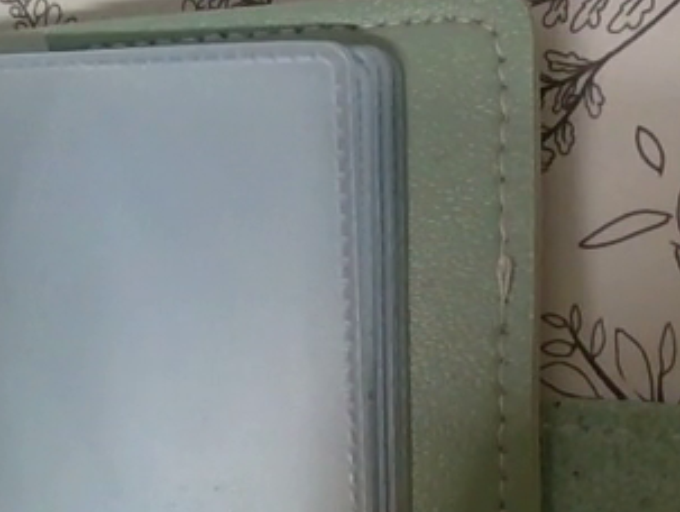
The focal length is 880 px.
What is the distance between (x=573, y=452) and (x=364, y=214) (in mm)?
31

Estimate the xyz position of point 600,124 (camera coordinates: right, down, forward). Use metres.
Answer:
(0.026, -0.013, 0.087)

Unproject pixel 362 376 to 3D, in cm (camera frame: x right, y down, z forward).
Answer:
(0.2, 1.2, 8.8)

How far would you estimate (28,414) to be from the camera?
106 mm

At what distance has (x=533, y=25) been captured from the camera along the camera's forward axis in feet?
0.277

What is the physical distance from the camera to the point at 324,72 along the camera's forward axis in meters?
0.088

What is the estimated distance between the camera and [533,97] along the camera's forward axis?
0.272 feet

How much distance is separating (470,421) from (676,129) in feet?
0.116

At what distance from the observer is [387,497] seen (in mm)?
89

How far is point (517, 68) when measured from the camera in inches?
3.28

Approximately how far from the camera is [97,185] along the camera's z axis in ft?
0.327

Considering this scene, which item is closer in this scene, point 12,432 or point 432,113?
point 432,113

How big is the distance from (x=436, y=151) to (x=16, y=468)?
0.061 metres

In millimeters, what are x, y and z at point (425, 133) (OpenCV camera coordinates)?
(9, -12, 86)

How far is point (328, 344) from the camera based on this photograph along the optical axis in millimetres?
89

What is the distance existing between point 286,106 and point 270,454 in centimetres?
3.6

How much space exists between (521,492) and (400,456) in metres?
0.013

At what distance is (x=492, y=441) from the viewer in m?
0.084
